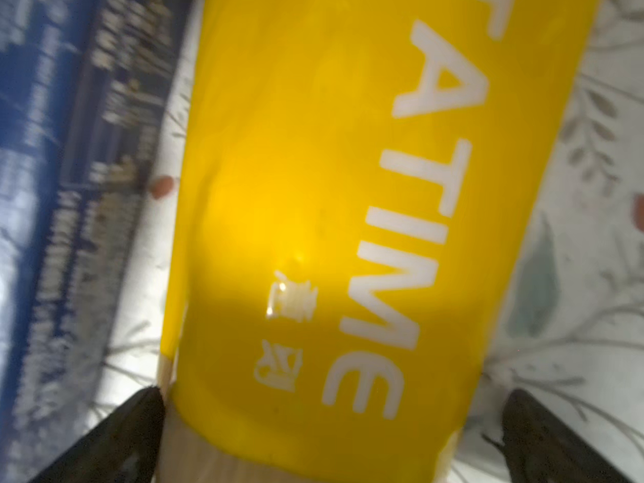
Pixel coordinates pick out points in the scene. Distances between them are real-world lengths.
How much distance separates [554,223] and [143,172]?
0.109 metres

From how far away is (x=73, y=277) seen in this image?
84 millimetres

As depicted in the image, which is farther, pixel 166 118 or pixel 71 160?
pixel 166 118

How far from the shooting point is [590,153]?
0.082 m

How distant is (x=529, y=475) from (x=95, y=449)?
0.100 meters

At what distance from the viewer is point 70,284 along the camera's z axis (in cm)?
8.4

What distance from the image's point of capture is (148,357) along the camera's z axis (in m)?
0.109

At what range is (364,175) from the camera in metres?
0.061

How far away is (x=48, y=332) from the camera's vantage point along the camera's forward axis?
8.4 cm

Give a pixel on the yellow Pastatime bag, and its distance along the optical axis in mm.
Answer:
(339,151), 61 mm

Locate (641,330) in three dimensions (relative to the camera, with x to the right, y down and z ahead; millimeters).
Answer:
(83, 21, 88)

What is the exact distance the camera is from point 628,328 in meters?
0.088

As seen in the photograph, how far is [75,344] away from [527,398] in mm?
116

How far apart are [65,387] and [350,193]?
3.59 inches

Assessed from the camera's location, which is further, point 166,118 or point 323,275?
point 166,118

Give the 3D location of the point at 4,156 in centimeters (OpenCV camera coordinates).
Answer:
(-6.0, -1.5, 6.8)

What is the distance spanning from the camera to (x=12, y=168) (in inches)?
2.69
